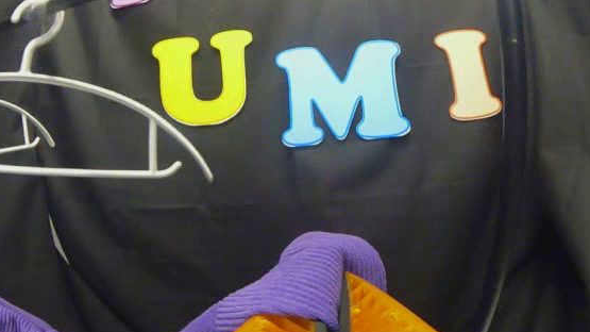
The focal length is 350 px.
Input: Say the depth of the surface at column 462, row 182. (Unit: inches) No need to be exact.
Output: ~37in
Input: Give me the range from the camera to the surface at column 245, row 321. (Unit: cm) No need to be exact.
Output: ~11cm
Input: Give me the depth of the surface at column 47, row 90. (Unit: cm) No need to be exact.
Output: ~100cm
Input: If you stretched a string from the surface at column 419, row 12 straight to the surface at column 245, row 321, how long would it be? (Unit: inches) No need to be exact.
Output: ~42in
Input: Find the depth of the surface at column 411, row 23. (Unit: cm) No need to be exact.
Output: ~90cm
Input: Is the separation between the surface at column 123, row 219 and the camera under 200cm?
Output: yes
